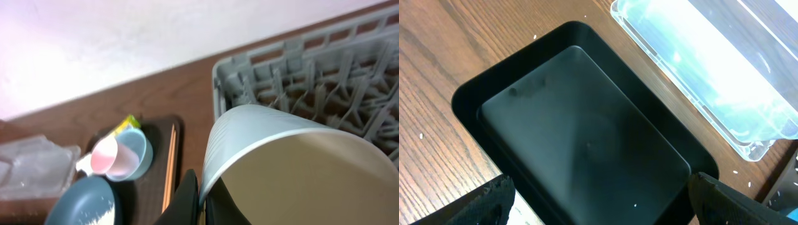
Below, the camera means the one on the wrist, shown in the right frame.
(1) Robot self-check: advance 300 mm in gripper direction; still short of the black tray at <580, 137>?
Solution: no
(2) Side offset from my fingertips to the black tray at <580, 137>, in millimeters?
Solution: left 24
